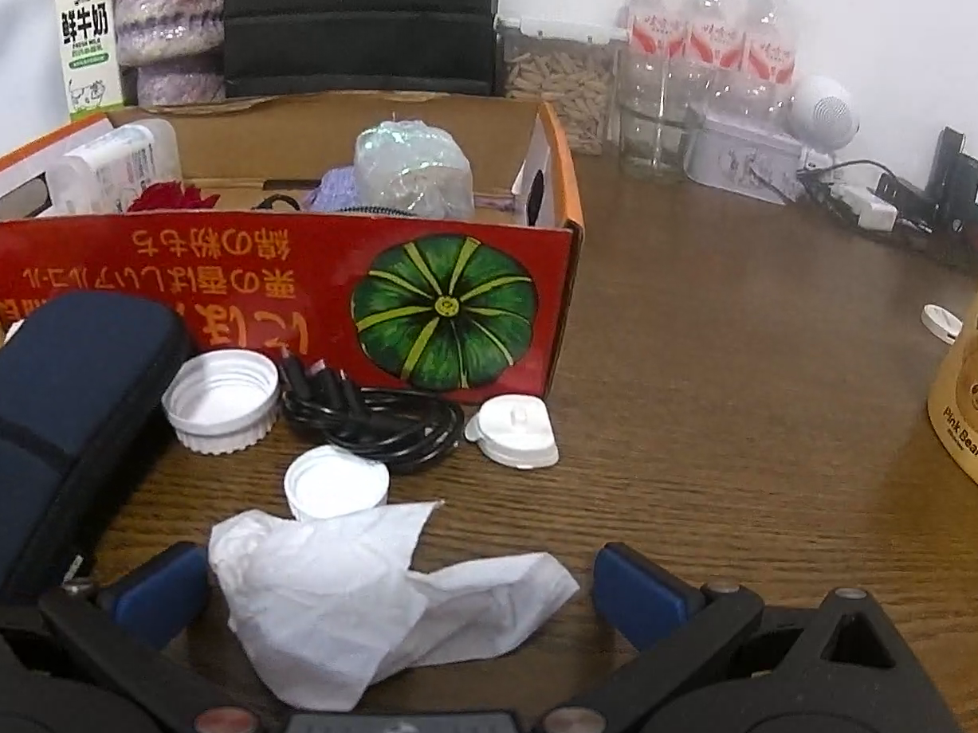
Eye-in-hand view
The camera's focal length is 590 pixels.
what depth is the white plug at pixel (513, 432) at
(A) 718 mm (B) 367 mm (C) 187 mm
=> C
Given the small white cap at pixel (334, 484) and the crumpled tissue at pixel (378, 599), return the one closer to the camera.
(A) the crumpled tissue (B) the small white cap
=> A
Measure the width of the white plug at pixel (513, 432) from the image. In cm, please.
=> 2.6 cm.
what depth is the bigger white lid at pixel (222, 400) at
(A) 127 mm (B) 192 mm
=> B
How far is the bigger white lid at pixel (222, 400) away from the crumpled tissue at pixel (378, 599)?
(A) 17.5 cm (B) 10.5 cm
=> B
